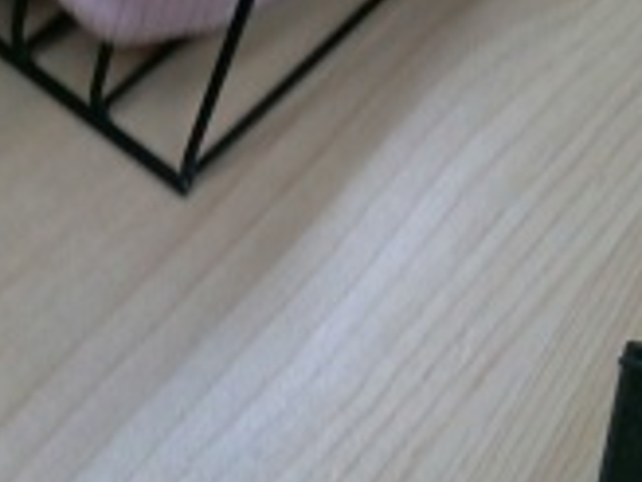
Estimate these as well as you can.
1. Tell me how far into the scene point (330, 115) sits, measured from the camera. Answer in millimetres. A rough figure will do. Digits only.
236
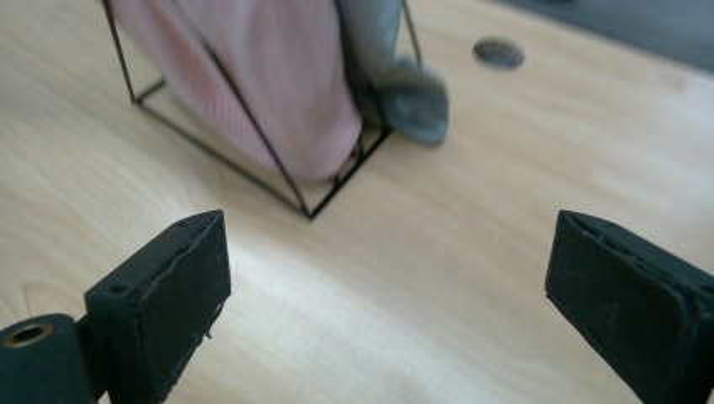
2. Tell me how far into the scene point (393, 125) sits, measured from the camera. Answer in millimetres. A rough figure will do. Digits only.
287
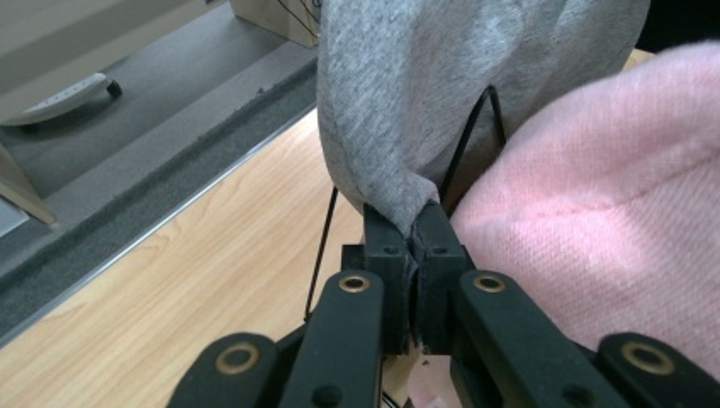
3. Tell me how far into the scene point (230, 97) sits, measured from the camera. Answer in millimetres. A rough figure will do. Digits only.
1419
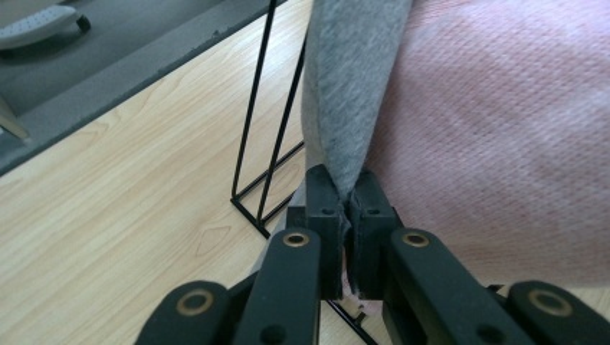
4. Tell me how far into the scene point (6, 158) sits, measured from the camera. Answer in millimetres. A rough figure will do. Digits only.
1045
